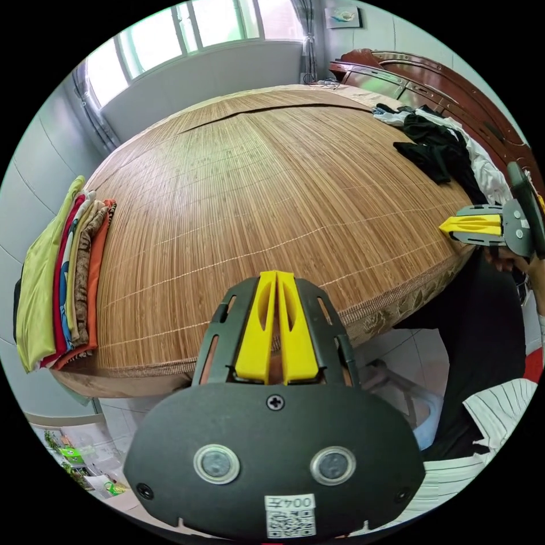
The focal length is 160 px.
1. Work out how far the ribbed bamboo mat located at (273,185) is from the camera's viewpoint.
34.9 cm.
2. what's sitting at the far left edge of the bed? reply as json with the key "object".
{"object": "stack of folded clothes or fabric"}
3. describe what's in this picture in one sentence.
a fisheye view over a bed covered with a brown slatted mat, with a neat stack of folded colorful fabric on the left, a loose pile of black and white clothes on the right, and two grippers with yellow fingers in view.
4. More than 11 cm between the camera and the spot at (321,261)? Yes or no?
yes
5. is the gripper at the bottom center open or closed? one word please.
closed
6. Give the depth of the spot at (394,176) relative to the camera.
34.3 cm, roughly.
